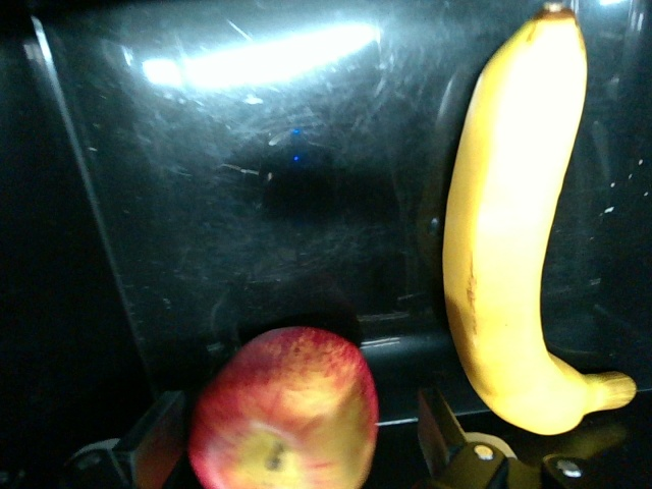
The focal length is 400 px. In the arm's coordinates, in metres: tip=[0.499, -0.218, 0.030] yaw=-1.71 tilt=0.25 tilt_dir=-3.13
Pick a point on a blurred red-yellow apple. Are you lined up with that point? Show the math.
Blurred red-yellow apple: at (286, 406)
Spot straight below the gripper: (304, 398)
Offset right in the picture ≈ -0.005 m
Offset up in the picture ≈ 0.015 m (measured parallel to the ground, though from here the point appears below the landing spot)
Picture right, in the arm's axes = (cos(yaw), sin(yaw)) = (cos(-1.71), sin(-1.71)) = (-0.139, -0.990)
Picture up, in the arm's axes = (-sin(yaw), cos(yaw)) = (0.990, -0.139)
Move = offset right * picture right + offset up * picture up = -0.005 * (-0.139, -0.990) + 0.015 * (0.990, -0.139) = (0.016, 0.003) m
Target = tip + move = (0.499, -0.218) + (0.016, 0.003) = (0.515, -0.215) m
Distance to move = sqrt(0.016^2 + 0.003^2) = 0.016 m
Lined up (within 0.02 m)? 0.016 < 0.02, so yes
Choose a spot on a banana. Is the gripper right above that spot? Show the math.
Banana: at (510, 235)
Spot straight below the gripper: (304, 398)
Offset right in the picture ≈ 0.083 m
Offset up in the picture ≈ 0.066 m
Picture right, in the arm's axes = (cos(yaw), sin(yaw)) = (cos(-1.71), sin(-1.71)) = (-0.139, -0.990)
Picture up, in the arm's axes = (-sin(yaw), cos(yaw)) = (0.990, -0.139)
Move = offset right * picture right + offset up * picture up = 0.083 * (-0.139, -0.990) + 0.066 * (0.990, -0.139) = (0.054, -0.091) m
Target = tip + move = (0.499, -0.218) + (0.054, -0.091) = (0.553, -0.309) m
Distance to move = sqrt(0.054^2 + (-0.091)^2) = 0.106 m
Lined up (within 0.02 m)? 0.106 >= 0.02, so no
